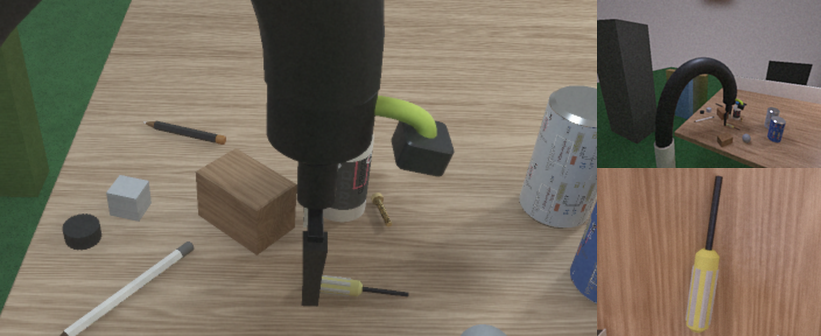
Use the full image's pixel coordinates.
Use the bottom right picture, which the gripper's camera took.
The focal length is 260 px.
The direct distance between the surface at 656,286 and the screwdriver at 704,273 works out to 3cm.
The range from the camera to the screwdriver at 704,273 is 13cm.
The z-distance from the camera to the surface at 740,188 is 14cm.
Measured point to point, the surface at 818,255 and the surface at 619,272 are 12cm apart.
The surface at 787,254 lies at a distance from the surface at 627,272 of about 9cm.
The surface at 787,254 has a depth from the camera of 15cm.
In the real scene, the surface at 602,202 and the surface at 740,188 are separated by 8cm, point to point.
